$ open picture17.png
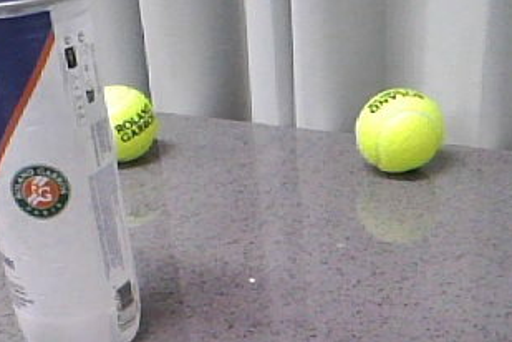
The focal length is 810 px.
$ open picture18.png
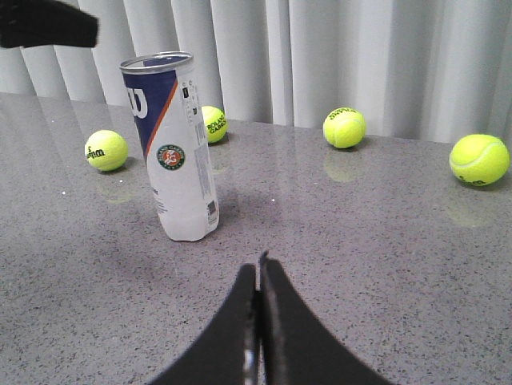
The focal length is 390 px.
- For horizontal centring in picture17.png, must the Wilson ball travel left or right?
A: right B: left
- B
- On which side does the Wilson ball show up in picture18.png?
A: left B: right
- B
